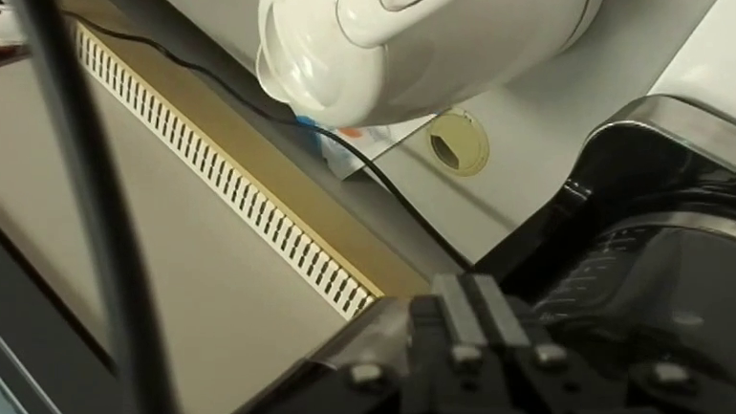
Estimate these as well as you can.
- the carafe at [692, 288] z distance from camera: 30.4 centimetres.
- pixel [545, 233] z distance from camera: 36.5 centimetres.
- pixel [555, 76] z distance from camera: 57.4 centimetres.
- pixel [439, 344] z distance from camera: 14.3 centimetres.
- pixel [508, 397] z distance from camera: 11.7 centimetres.
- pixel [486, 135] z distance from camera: 63.9 centimetres.
